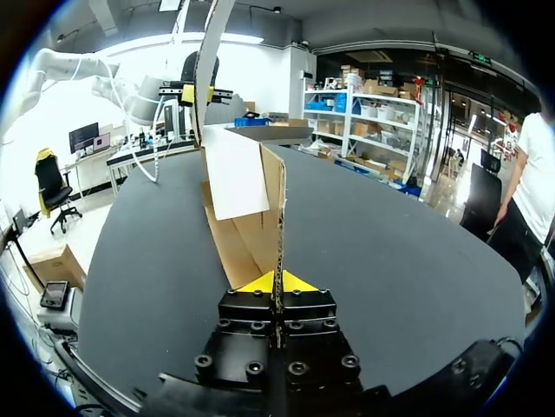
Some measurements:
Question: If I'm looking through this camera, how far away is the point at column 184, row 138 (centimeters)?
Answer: Approximately 126.6 centimeters.

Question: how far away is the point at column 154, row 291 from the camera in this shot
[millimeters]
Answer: I'd say 148 millimeters.

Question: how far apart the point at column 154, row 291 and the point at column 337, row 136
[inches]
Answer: The distance is about 127.4 inches.

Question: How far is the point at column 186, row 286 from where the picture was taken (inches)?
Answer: That's 6.5 inches.

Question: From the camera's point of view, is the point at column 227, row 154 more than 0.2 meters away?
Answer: no

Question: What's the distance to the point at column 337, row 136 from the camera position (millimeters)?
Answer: Estimated at 2871 millimeters.

